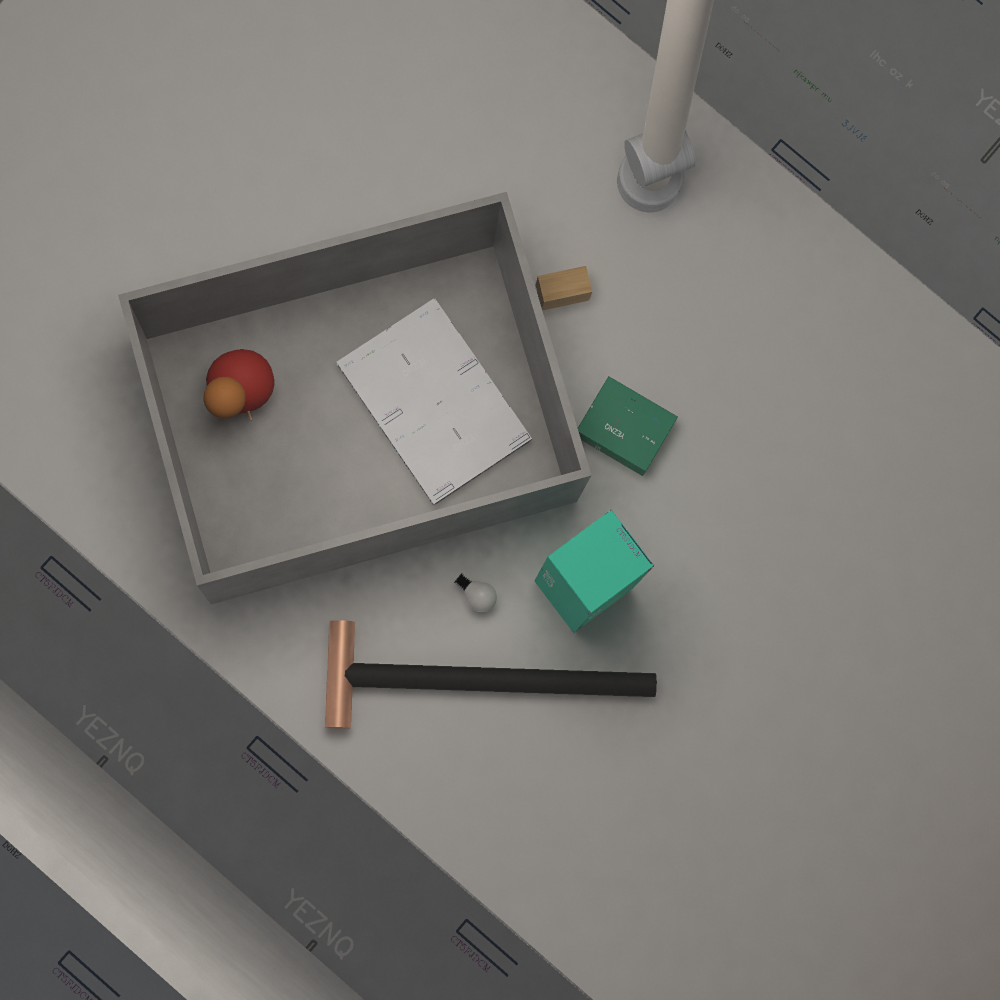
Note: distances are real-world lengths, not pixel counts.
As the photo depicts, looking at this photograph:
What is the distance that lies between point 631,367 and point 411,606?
1.147 ft

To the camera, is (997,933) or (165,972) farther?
(997,933)

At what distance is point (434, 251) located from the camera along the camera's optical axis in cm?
229.4

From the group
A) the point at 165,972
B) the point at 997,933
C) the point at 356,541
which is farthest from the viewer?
the point at 997,933

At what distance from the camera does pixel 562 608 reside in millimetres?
2237

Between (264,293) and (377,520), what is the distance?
265mm

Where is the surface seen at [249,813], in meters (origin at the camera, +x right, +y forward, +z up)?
(-0.355, 3.082, -0.445)

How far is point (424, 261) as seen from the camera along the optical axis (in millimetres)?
2322

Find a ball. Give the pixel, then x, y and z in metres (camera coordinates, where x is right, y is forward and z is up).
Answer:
(224, 397), at (-0.279, 2.197, 0.104)

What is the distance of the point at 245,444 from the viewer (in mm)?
2296

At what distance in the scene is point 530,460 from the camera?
2.31m

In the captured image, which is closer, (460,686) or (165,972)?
(165,972)

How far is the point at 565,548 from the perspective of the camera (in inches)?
82.57

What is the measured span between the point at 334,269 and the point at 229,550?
0.31 m

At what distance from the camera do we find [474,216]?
2205 millimetres

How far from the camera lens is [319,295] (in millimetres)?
2325

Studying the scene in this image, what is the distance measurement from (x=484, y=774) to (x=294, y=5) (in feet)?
2.82

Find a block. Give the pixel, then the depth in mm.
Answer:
(563, 288), 2304 mm

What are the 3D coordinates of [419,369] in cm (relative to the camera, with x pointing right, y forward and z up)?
(-8.5, 230.6, 13.9)
